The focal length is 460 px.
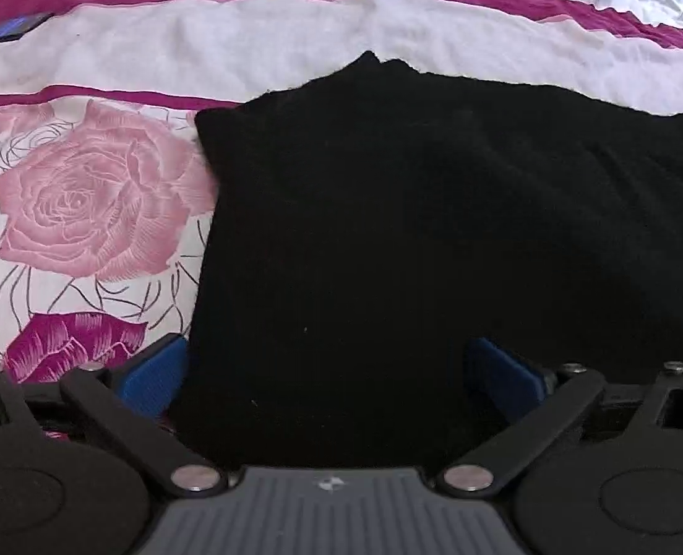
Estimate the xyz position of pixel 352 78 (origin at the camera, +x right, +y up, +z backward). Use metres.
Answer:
(0.007, 0.124, -0.272)

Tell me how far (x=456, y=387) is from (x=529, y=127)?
0.188m

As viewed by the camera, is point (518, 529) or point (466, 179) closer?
point (518, 529)

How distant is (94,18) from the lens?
34.7 cm

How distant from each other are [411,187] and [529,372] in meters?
0.120

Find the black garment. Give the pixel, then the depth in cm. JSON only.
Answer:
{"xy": [489, 240], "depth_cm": 18.7}

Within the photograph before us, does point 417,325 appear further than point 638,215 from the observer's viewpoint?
No

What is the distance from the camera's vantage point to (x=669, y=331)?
159 millimetres

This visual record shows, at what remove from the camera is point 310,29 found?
0.337m

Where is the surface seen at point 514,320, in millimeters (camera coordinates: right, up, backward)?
(64, -17, -164)

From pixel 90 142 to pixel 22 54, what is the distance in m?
0.208

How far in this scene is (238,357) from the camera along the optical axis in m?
0.143

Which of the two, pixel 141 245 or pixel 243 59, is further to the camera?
pixel 243 59

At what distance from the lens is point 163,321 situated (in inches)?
6.30

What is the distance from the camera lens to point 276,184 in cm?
19.2

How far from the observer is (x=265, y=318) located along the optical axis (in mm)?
152

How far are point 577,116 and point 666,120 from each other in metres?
0.113

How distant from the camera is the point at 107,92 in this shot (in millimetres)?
256
